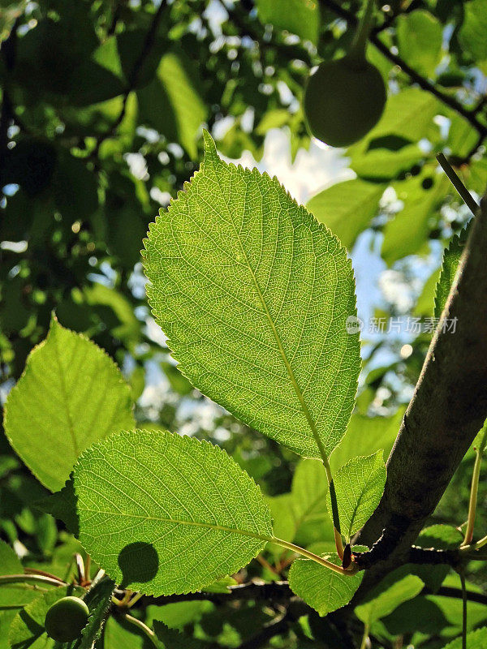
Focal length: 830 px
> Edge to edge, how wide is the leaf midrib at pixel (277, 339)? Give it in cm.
0.1 cm
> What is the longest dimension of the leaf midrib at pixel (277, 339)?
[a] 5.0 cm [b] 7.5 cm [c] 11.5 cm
[b]
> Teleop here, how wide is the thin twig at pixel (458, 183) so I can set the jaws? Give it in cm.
0.2 cm
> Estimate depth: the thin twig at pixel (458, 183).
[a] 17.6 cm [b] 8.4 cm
[a]
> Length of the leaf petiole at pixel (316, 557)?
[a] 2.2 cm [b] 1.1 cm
[a]
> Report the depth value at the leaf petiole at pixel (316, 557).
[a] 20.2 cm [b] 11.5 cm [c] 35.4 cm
[a]
